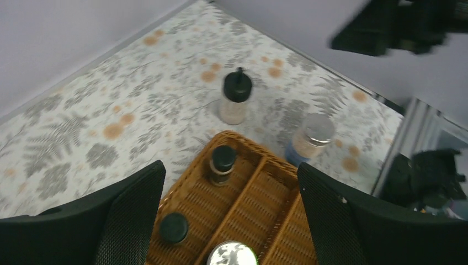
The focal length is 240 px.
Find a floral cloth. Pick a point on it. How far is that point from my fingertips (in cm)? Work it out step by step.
Where the fingertips would meet: at (231, 165), depth ≈ 14.9 cm
Floral cloth: at (131, 116), depth ≈ 53.6 cm
Forward = object depth − fingertip depth = 53.6 − 14.9 = 38.7 cm
Right of the fingertips ≈ -23.4 cm
Down from the fingertips ≈ -6.1 cm
Distance = √(forward² + right² + down²) = √(38.7² + (-23.4)² + (-6.1)²) = 45.6 cm
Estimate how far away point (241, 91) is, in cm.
46.5
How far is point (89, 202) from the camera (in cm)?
8.0
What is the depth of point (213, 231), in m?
0.43
